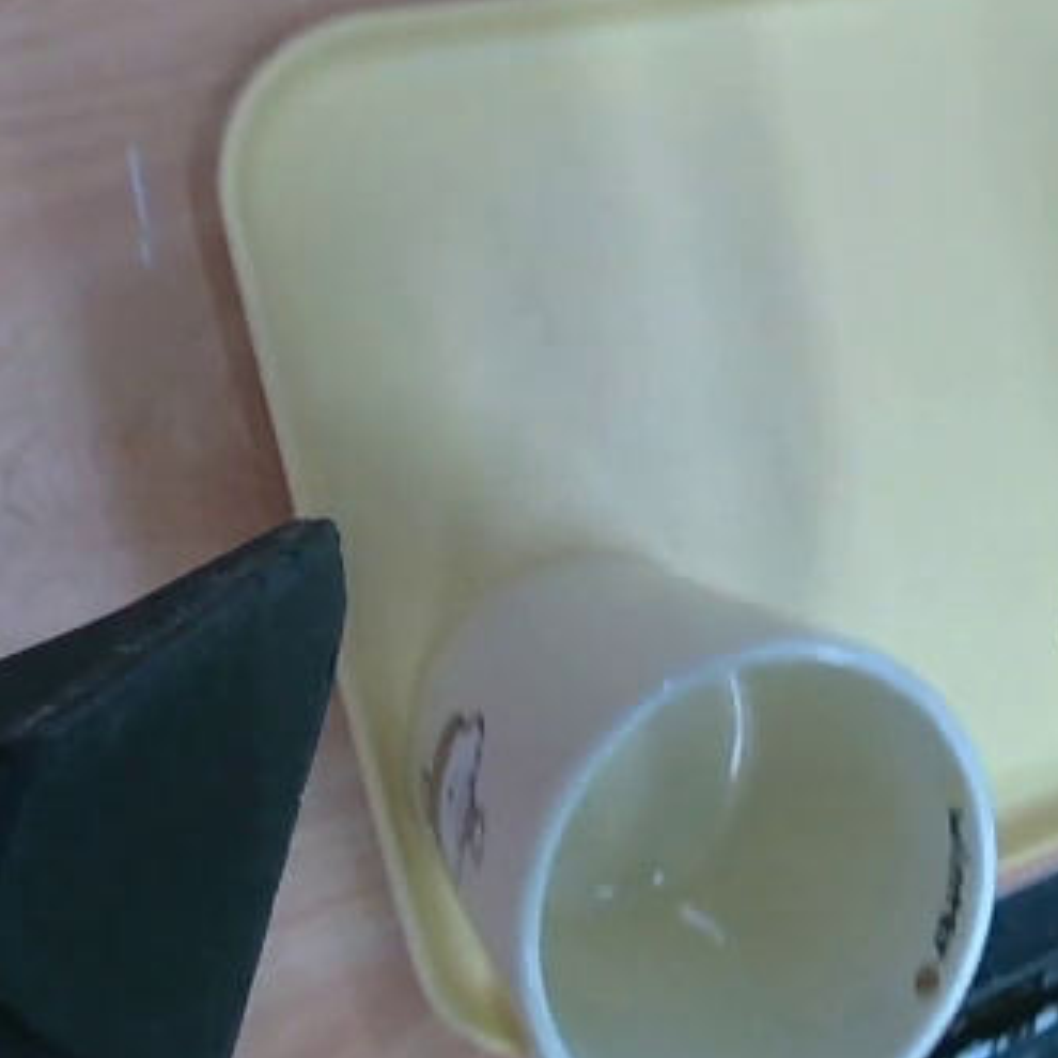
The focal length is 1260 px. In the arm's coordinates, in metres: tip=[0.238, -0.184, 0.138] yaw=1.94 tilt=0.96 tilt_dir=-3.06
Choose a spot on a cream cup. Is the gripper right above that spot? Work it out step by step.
Cream cup: at (729, 886)
Spot straight below the gripper: (487, 508)
Offset right in the image ≈ 0.047 m
Offset up in the image ≈ -0.077 m
Image right, in the arm's axes = (cos(yaw), sin(yaw)) = (cos(1.94), sin(1.94)) = (-0.361, 0.933)
Image up, in the arm's axes = (-sin(yaw), cos(yaw)) = (-0.933, -0.361)
Move = offset right * image right + offset up * image up = 0.047 * (-0.361, 0.933) + (-0.077) * (-0.933, -0.361) = (0.055, 0.072) m
Target = tip + move = (0.238, -0.184) + (0.055, 0.072) = (0.293, -0.112) m
Length of the move = sqrt(0.055^2 + 0.072^2) = 0.091 m
Lined up (within 0.02 m)? 0.091 >= 0.02, so no
